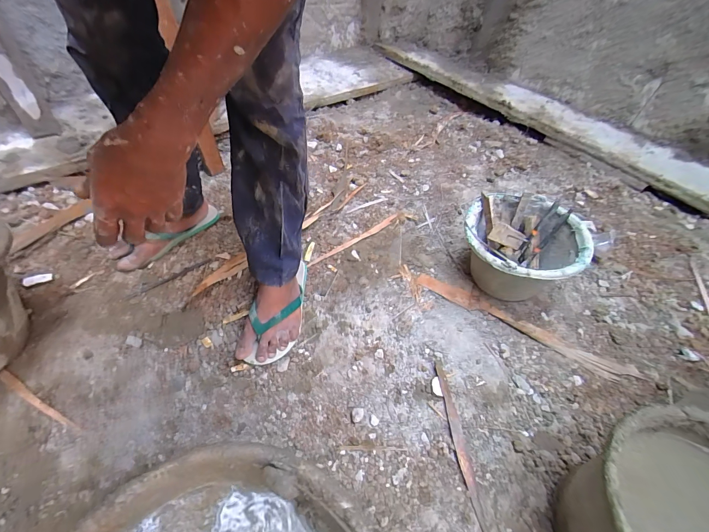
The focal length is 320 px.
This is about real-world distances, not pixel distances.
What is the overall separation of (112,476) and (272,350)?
29.4 centimetres

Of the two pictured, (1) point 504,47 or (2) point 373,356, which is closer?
(2) point 373,356

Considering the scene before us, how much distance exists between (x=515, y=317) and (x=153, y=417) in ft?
2.56

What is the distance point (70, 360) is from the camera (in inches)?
22.67

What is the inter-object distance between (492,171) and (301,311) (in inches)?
36.42

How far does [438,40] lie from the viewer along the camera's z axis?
5.777 feet

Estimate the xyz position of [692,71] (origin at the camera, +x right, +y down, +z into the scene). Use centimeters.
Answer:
(124.5, -71.6, 116.2)

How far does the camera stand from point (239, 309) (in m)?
0.72

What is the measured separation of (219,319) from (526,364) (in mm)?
683

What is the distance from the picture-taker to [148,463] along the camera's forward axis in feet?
1.64

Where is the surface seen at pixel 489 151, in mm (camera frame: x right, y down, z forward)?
(555, -474, 1303)

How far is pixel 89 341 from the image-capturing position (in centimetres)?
60.3

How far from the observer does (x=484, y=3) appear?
1486 mm

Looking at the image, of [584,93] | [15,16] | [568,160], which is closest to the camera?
[15,16]

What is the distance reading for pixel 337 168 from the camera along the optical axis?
1094 millimetres

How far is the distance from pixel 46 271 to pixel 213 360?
44.5 cm

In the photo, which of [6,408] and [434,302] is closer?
[6,408]

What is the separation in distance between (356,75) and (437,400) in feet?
4.79

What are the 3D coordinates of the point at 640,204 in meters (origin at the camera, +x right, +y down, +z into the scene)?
(1.053, -0.226, 1.163)

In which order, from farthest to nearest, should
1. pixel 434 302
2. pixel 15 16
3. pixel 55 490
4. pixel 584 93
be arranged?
pixel 584 93 > pixel 15 16 > pixel 434 302 > pixel 55 490

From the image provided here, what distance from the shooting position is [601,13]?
4.124 ft

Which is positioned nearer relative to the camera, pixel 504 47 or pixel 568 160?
pixel 568 160

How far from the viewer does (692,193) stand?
1.16 metres
